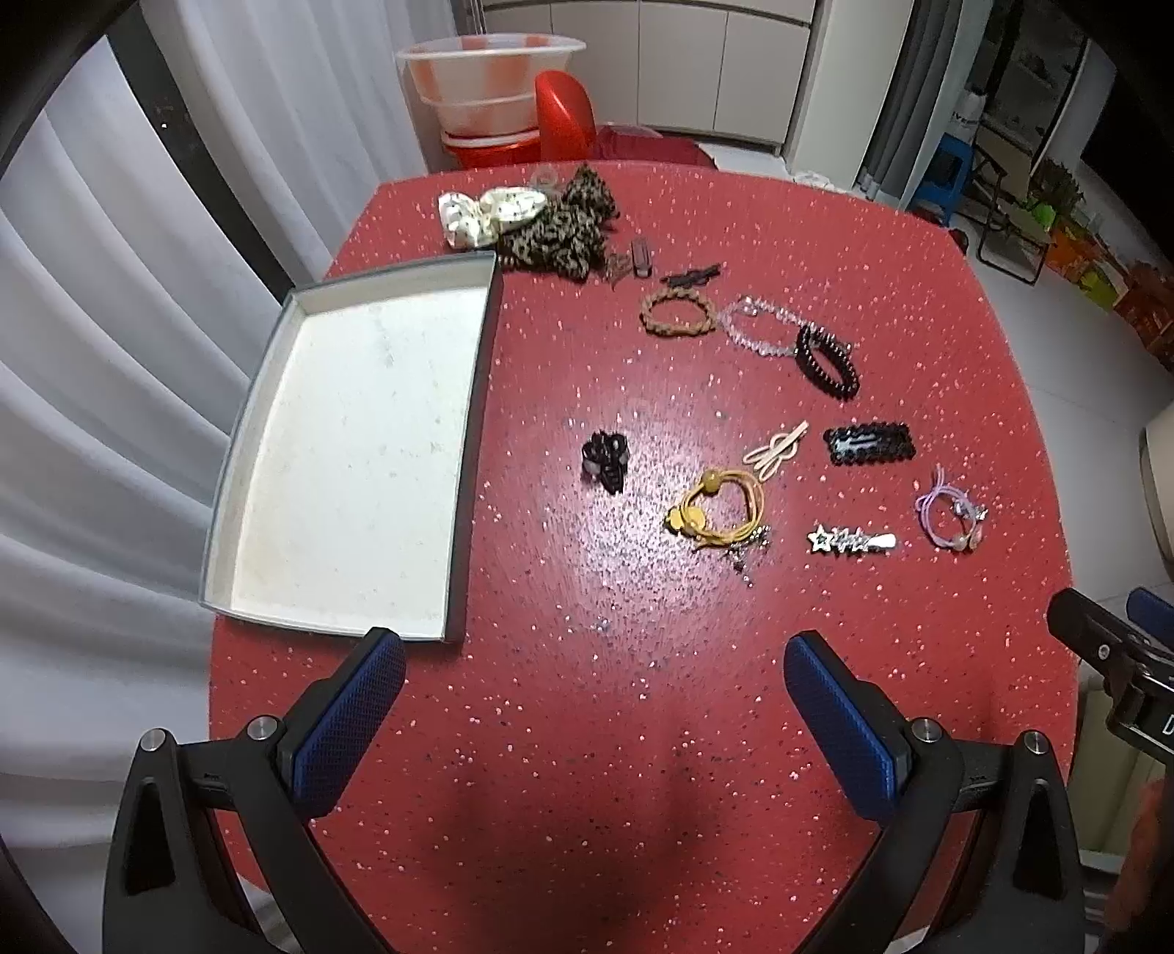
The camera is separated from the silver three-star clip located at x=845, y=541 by 26.0 cm.
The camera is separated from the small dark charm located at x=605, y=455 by 26.9 cm.
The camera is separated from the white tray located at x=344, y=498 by 28.8 cm.
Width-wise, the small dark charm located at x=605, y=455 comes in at 2.7 cm.
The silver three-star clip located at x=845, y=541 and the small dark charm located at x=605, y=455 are 16.5 cm apart.
